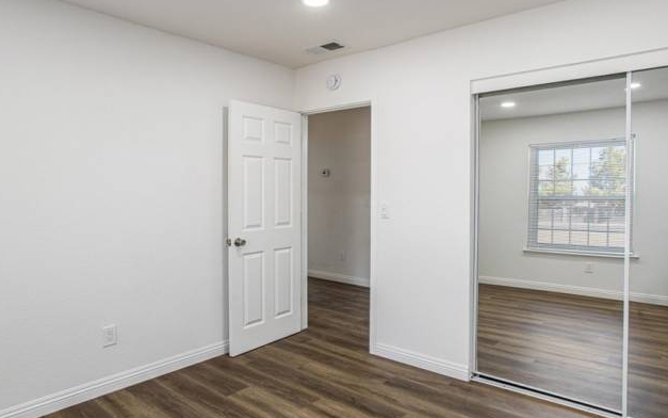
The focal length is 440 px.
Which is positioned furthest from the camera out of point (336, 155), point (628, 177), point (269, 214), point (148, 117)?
point (336, 155)

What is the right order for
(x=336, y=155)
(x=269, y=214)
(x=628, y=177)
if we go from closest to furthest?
(x=628, y=177)
(x=269, y=214)
(x=336, y=155)

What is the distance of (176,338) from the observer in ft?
10.8

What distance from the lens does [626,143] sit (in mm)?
2584

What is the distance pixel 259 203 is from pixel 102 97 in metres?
1.43

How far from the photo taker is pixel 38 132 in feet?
8.42

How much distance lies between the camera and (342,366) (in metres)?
3.39

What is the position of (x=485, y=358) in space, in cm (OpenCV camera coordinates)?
(115, 114, 335)

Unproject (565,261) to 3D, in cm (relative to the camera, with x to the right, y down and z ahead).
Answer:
(158, 36, 302)

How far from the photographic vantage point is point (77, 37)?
8.97ft

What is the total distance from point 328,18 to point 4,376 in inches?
116

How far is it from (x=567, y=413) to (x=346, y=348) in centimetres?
172

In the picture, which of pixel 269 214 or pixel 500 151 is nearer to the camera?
pixel 500 151

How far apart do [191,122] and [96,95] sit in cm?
71

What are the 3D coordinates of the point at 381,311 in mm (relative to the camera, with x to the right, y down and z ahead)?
(394, 847, 3613)

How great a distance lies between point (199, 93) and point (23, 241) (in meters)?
1.61

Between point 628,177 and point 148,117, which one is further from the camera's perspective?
point 148,117

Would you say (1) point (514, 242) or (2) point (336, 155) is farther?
(2) point (336, 155)

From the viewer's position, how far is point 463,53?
10.3 feet

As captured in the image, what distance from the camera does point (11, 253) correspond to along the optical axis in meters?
2.47

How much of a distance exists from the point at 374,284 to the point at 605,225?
67.6 inches

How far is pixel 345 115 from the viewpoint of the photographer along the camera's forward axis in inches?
250

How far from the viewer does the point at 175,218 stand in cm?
328
